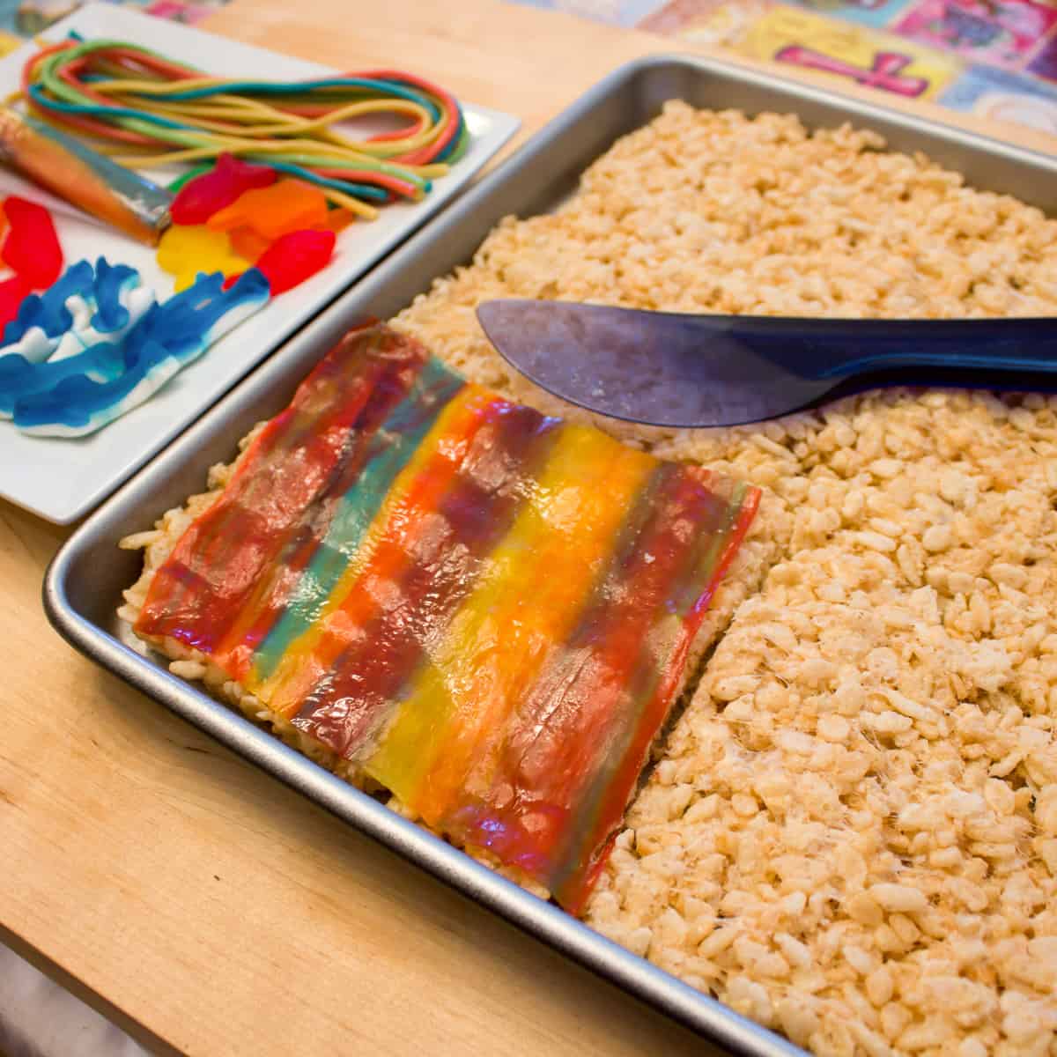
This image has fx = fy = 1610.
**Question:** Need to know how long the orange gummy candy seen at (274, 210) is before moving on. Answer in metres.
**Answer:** approx. 0.034 metres

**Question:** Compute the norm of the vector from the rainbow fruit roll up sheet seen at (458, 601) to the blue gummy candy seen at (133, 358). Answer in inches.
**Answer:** approx. 4.6 inches

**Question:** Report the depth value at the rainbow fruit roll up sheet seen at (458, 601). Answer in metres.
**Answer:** approx. 0.362 metres

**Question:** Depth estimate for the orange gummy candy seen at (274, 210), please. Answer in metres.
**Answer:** approx. 0.455 metres

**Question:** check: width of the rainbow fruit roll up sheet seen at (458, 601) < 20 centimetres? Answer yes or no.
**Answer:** yes

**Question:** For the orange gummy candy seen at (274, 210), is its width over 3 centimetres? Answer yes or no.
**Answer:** no

